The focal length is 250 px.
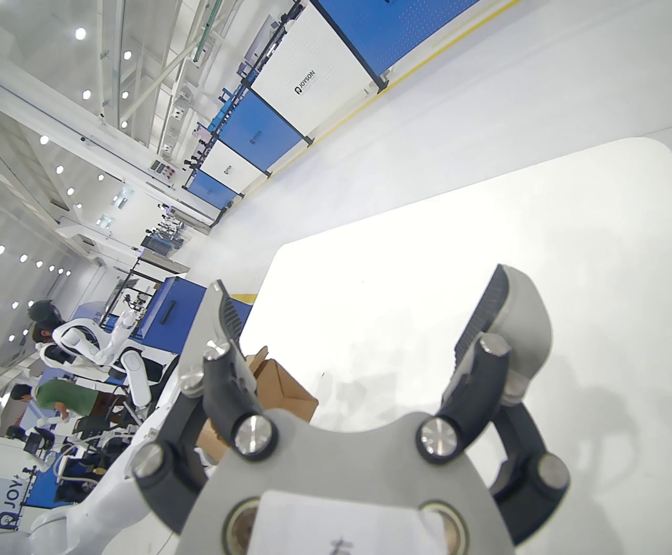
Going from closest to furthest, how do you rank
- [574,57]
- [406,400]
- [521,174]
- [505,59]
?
[406,400], [521,174], [574,57], [505,59]

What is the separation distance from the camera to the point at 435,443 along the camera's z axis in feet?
0.174

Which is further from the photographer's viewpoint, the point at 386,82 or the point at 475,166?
the point at 386,82

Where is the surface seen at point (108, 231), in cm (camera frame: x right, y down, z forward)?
(-513.8, -71.9, 514.1)

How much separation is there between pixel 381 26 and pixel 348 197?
1.713 metres

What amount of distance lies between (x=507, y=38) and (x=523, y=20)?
179 mm

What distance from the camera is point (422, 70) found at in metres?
2.495

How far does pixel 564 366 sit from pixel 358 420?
0.286 meters

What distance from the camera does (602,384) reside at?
23.2 centimetres

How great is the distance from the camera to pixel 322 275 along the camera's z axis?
67.0cm

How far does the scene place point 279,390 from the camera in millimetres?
249

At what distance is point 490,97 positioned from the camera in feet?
5.158

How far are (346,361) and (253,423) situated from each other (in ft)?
1.456

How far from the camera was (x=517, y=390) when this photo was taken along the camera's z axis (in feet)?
0.250

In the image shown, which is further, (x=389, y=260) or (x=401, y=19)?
(x=401, y=19)

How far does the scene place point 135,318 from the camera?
1994 millimetres

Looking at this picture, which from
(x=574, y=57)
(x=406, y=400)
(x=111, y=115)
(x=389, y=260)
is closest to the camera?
(x=406, y=400)

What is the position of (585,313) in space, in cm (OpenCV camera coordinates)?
(26.2, 5.3, 26.8)

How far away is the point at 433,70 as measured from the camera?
230.9cm

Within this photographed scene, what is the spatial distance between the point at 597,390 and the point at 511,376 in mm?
261

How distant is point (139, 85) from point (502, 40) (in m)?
6.479

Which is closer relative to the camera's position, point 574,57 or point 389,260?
point 389,260

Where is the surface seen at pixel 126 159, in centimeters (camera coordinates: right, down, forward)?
(-433.9, -207.9, 468.6)
